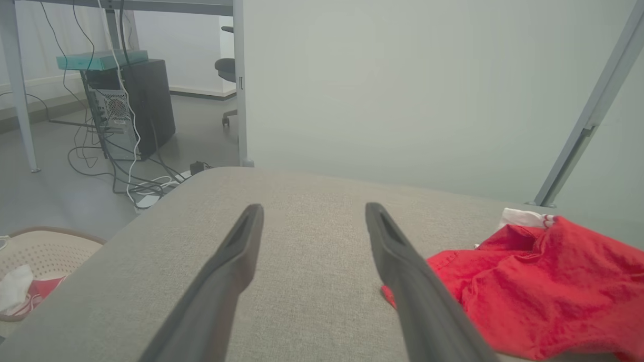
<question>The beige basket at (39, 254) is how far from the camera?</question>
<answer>60.0cm</answer>
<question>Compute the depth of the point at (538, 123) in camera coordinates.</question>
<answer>73.8cm</answer>
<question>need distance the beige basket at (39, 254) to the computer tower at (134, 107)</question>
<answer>86.7cm</answer>
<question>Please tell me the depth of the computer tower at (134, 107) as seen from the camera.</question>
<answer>124.2cm</answer>
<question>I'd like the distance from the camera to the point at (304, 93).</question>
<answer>78.8cm</answer>
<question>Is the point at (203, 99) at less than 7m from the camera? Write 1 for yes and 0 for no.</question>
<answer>1</answer>
